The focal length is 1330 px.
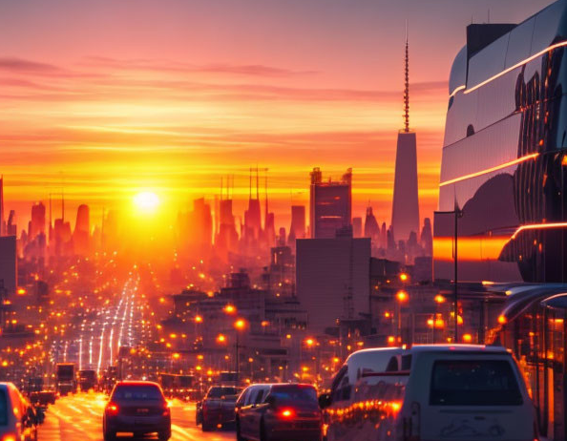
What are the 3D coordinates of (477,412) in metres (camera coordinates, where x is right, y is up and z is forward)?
(2.75, -2.73, 18.86)

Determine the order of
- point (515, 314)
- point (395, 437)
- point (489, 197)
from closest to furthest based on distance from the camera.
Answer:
1. point (395, 437)
2. point (515, 314)
3. point (489, 197)

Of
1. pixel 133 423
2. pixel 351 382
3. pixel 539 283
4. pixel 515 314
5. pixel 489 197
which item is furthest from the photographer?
pixel 489 197

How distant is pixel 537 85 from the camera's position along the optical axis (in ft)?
192

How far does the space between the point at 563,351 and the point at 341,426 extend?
1079 inches

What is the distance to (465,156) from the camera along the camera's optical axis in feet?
248

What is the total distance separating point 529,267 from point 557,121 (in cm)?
744

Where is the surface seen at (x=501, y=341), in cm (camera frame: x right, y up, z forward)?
(960, -531, 5854)

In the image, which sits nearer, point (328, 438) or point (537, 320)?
point (328, 438)

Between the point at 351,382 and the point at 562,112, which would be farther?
the point at 562,112

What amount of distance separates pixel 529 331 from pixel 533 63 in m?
12.8

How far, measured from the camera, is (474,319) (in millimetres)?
79108

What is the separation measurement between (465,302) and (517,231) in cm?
1434

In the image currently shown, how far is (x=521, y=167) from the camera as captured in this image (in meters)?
60.7

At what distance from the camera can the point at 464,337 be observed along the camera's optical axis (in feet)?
251

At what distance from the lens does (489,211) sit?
68717 millimetres

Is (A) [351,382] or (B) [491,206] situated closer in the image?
(A) [351,382]

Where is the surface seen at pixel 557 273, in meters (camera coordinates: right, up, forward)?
(11.73, -2.26, 56.85)

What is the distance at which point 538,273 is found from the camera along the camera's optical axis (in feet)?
191

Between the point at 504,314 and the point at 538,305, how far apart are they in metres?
1.42

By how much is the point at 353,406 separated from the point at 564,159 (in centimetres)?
3533

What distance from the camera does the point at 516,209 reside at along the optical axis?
204 ft

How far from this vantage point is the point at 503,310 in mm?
51095
